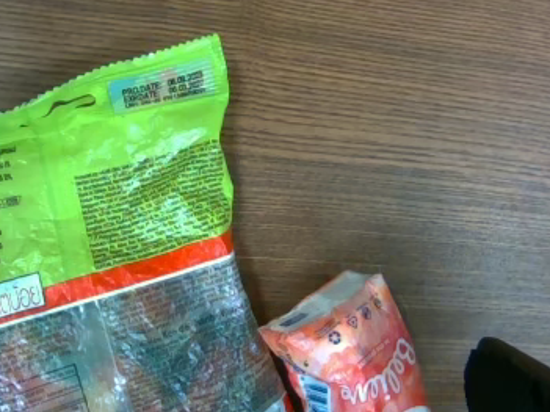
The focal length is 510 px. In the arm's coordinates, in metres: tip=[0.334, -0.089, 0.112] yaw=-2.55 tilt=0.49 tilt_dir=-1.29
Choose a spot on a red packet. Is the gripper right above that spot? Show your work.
Red packet: at (342, 342)
Going straight down, the gripper lands at: (171, 281)
Error right in the picture ≈ 0.061 m
Error up in the picture ≈ -0.020 m
Picture right, in the arm's axes = (cos(yaw), sin(yaw)) = (cos(-2.55), sin(-2.55)) = (-0.830, -0.558)
Picture up, in the arm's axes = (-sin(yaw), cos(yaw)) = (0.558, -0.830)
Move = error right × picture right + error up × picture up = 0.061 × (-0.830, -0.558) + (-0.020) × (0.558, -0.830) = (-0.062, -0.017) m
Target = tip + move = (0.334, -0.089) + (-0.062, -0.017) = (0.272, -0.106) m
Distance to move = √((-0.062)² + (-0.017)²) = 0.064 m
Lined up (within 0.02 m)? 0.064 ≥ 0.02, so no
